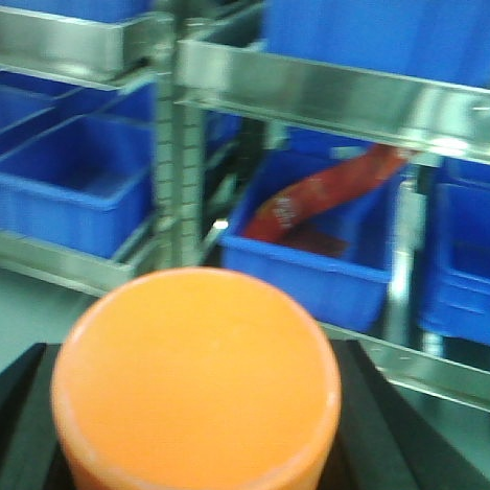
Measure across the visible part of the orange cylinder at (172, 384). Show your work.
True size ≈ 4.7 cm
Opposite edges: (51, 384), (340, 384)
Size in the image = 340 - 51 = 289 px
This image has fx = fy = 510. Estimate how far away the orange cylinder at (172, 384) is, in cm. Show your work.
Distance = focal length * true size / size in the image = 510 * 4.7 / 289 = 8.3 cm
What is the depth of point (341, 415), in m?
0.086
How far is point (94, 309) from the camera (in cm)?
9.6
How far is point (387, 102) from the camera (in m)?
0.729
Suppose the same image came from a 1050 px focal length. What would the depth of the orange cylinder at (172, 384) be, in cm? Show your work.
Distance = focal length * true size / size in the image = 1050 * 4.7 / 289 = 17.1 cm
